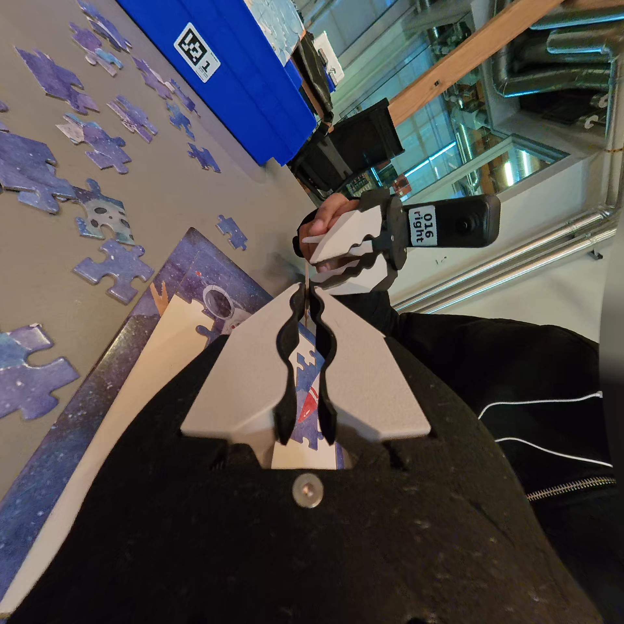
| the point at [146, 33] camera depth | 11 in |
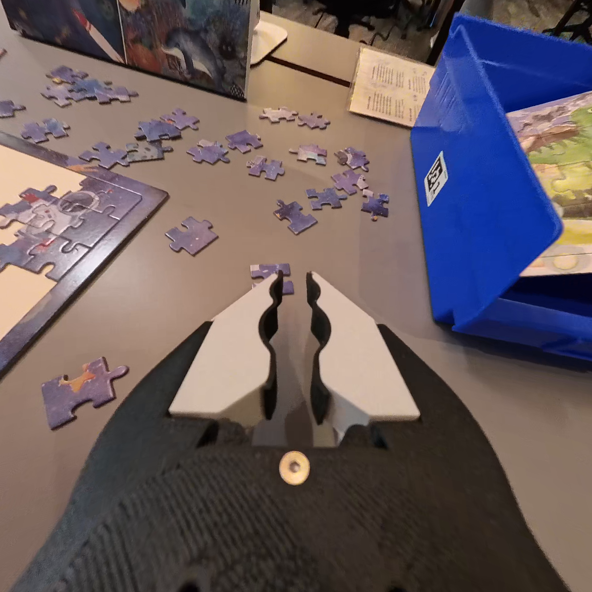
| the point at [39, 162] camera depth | 9 in |
